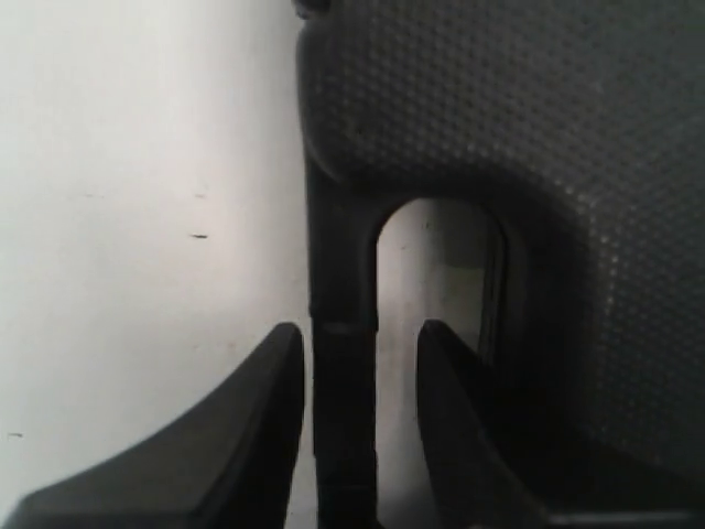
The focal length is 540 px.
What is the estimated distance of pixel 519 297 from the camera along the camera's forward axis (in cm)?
9.5

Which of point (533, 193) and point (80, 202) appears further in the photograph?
point (80, 202)

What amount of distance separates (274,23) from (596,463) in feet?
0.360

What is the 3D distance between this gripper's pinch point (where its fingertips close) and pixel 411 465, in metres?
0.050

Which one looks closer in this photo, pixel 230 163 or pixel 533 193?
pixel 533 193

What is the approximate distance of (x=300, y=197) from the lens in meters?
0.138

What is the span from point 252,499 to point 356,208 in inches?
1.72

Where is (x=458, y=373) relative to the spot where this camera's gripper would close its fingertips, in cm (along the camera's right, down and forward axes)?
(1.7, -1.2, -2.8)

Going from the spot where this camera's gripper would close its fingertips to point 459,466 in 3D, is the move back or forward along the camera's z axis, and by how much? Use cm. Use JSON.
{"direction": "back", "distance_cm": 4.0}

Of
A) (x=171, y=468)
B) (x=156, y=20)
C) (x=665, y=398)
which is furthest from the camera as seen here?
(x=156, y=20)

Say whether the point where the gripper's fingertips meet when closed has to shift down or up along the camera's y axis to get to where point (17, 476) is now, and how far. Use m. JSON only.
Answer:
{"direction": "down", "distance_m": 0.036}

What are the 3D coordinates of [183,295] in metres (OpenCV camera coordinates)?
(-0.045, 0.014, 0.146)

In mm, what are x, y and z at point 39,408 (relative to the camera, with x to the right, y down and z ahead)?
(-89, 47, 156)

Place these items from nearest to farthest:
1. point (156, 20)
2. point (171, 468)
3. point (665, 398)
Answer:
point (171, 468)
point (665, 398)
point (156, 20)

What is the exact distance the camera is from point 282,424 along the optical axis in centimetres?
9.5

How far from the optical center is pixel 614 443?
0.295 feet

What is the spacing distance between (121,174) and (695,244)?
124 millimetres

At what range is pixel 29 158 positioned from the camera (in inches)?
5.39

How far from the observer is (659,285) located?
8.2cm

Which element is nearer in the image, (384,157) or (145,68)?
(384,157)

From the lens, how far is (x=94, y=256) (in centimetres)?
14.3

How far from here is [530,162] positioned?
0.261 feet

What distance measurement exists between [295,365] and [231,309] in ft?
0.149

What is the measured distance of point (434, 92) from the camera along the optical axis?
0.078 meters

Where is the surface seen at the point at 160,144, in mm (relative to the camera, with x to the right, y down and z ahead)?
(-47, -24, 135)

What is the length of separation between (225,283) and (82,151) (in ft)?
0.158

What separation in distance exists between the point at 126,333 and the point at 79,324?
0.041 ft
